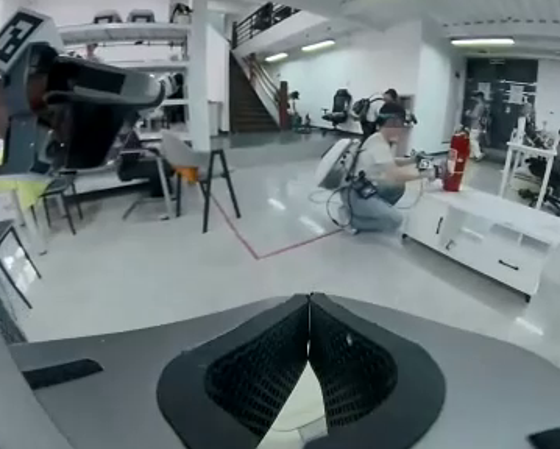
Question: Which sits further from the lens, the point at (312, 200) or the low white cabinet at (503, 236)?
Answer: Comparing how far the low white cabinet at (503, 236) and the point at (312, 200) are from the camera, the farther is the point at (312, 200).

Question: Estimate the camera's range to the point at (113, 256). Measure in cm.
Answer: From where the picture was taken, the point at (113, 256) is about 155.1 cm away.

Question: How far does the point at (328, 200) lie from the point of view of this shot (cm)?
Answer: The point at (328, 200) appears at a camera distance of 232.2 cm.

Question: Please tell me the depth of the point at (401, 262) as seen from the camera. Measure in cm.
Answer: From the viewpoint of this photo, the point at (401, 262) is 145.4 cm away.

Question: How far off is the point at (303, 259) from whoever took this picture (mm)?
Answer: The camera is separated from the point at (303, 259) by 1557 mm.

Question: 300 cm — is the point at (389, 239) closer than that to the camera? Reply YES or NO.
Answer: YES

